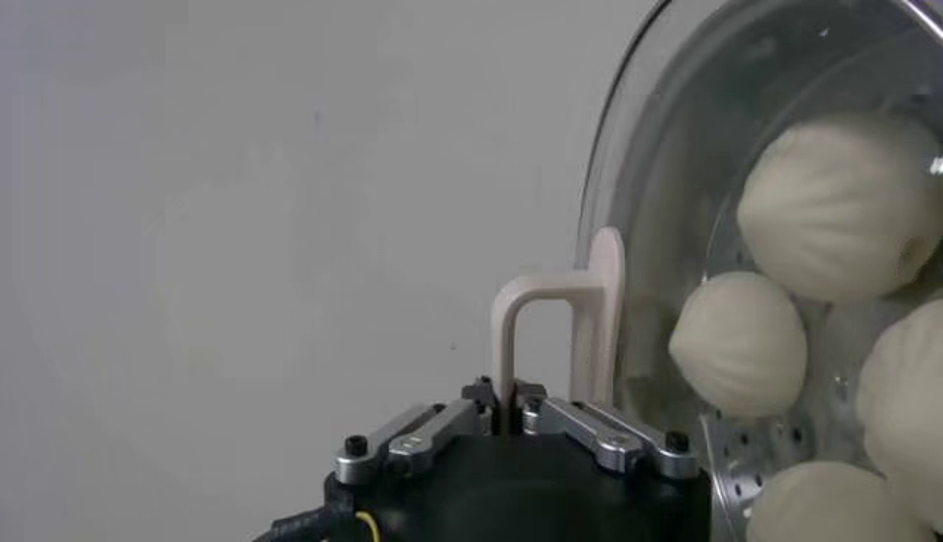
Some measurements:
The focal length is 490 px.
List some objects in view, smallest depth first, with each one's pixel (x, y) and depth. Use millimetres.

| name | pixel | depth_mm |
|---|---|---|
| white steamed bun | [899, 398] | 137 |
| white steamed bun | [837, 206] | 178 |
| white steamed bun | [808, 501] | 191 |
| white steamed bun | [738, 339] | 239 |

